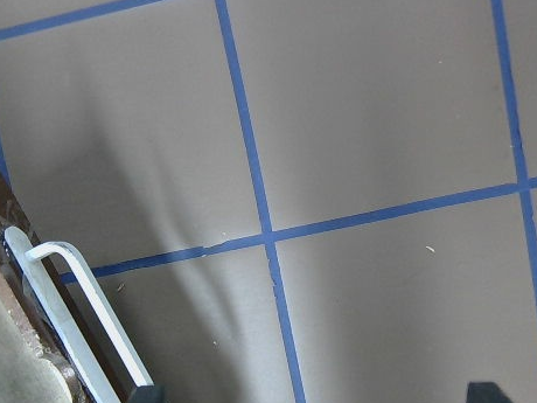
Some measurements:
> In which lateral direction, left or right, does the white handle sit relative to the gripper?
left
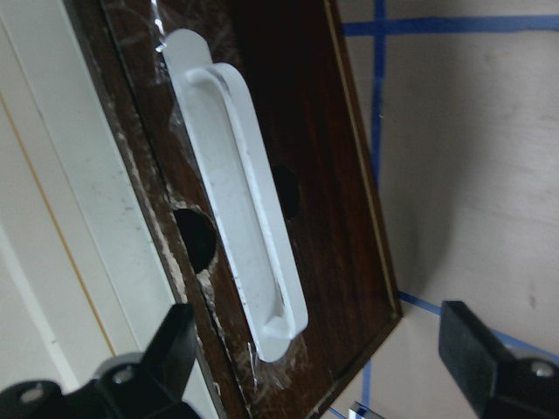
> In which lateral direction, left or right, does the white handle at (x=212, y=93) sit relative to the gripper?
left
